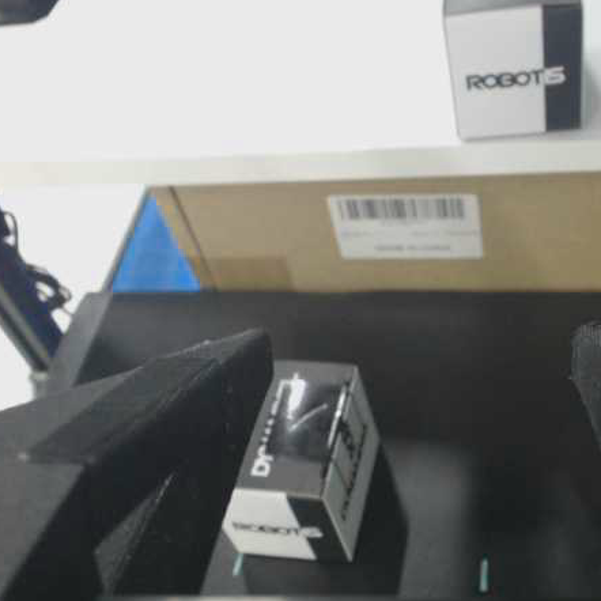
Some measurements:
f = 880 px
The barcode label has a depth from the camera of 16.2 inches.
Measured end to end, the barcode label is approximately 2.8 inches.
